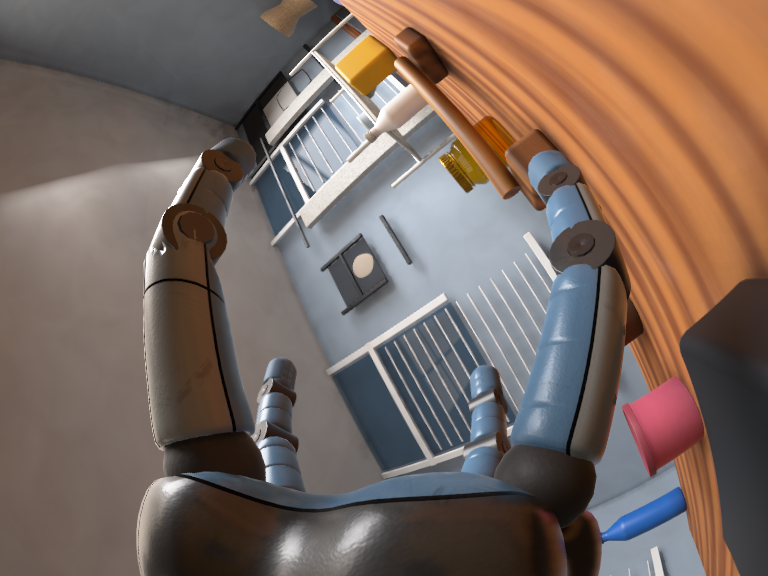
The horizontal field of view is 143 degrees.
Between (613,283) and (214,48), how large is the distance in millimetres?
3909

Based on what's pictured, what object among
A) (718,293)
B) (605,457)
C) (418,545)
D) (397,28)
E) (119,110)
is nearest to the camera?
(418,545)

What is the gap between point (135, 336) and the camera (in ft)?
4.245

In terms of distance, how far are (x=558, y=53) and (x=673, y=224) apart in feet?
0.404

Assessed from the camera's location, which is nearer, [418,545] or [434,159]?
[418,545]

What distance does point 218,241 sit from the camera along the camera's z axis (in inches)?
2.53

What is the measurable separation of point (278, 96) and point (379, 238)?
7.318ft

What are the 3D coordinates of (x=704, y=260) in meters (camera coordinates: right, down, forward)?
(0.183, -0.016, 0.106)

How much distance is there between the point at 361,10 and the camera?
47.8 centimetres

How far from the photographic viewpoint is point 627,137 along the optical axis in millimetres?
121

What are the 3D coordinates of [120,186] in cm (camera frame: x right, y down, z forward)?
(-196.4, -75.7, 160.5)

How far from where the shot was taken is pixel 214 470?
3.6 centimetres

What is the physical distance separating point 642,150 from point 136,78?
157.87 inches

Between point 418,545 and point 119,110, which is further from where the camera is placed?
point 119,110

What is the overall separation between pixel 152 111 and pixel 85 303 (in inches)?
94.28

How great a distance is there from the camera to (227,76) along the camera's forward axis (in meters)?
2.672

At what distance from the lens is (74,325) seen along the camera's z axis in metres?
0.999

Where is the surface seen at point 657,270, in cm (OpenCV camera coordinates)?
(22.9, -1.5, 18.5)

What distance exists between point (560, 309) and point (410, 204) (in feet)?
6.991

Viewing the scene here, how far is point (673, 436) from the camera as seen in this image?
195 mm

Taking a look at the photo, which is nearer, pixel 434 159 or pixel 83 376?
pixel 83 376

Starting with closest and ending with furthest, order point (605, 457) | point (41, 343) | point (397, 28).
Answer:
1. point (397, 28)
2. point (41, 343)
3. point (605, 457)

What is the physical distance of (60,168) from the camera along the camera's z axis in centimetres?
116.8
